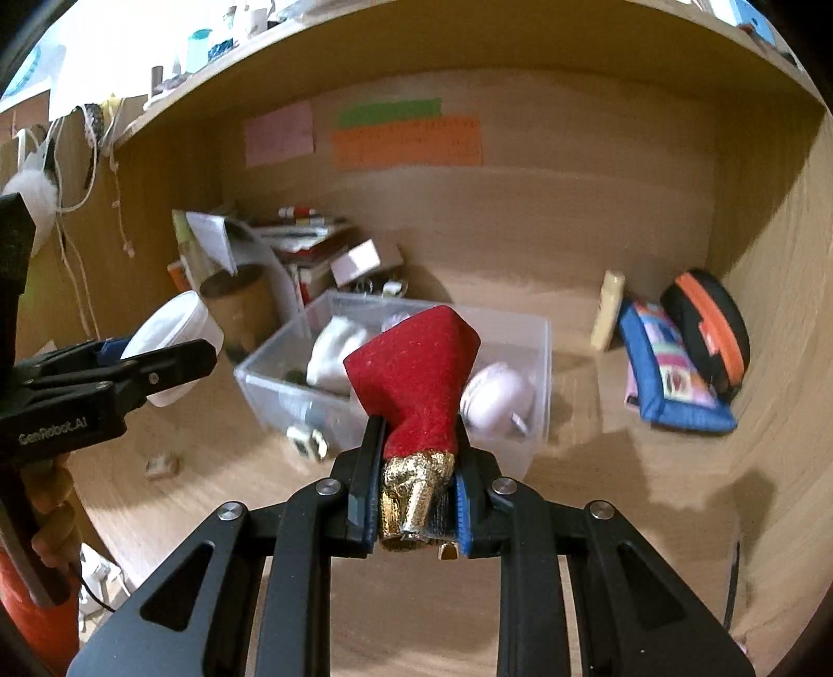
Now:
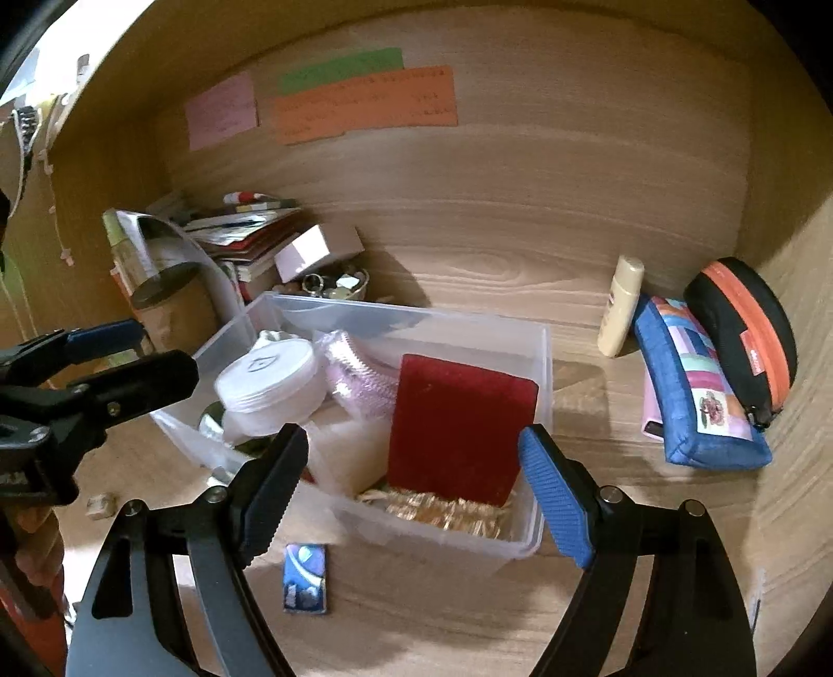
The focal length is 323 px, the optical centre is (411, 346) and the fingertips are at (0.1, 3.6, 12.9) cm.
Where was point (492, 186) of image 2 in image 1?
[508, 215]
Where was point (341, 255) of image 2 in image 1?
[386, 266]
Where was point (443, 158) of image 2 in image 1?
[471, 191]
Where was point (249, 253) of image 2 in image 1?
[312, 260]
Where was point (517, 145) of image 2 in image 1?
[529, 183]
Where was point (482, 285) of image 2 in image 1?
[498, 293]
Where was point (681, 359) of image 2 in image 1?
[652, 345]
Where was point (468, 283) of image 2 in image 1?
[487, 292]
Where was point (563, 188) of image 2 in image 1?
[564, 217]
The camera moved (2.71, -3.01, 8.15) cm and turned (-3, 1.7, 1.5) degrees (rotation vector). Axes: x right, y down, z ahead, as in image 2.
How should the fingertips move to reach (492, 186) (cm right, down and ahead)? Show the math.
Match in image 1: (508, 215)
Lens distortion: too large to triangulate
Estimated depth ≈ 27.6 cm
Right of the camera ≈ 7.8 cm
Down from the camera ≈ -15.4 cm
From the fingertips = (right, down, depth) − fingertips = (7.8, -15.4, 27.6) − (0.1, 3.6, 12.9) = (7.7, -19.0, 14.7) cm
Between the fingers? no
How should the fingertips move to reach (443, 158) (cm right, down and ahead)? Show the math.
Match in image 1: (471, 191)
Lens distortion: too large to triangulate
Estimated depth ≈ 27.4 cm
Right of the camera ≈ 3.1 cm
Down from the camera ≈ -18.3 cm
From the fingertips = (right, down, depth) − fingertips = (3.1, -18.3, 27.4) − (0.1, 3.6, 12.9) = (3.0, -21.9, 14.5) cm
Between the fingers? no
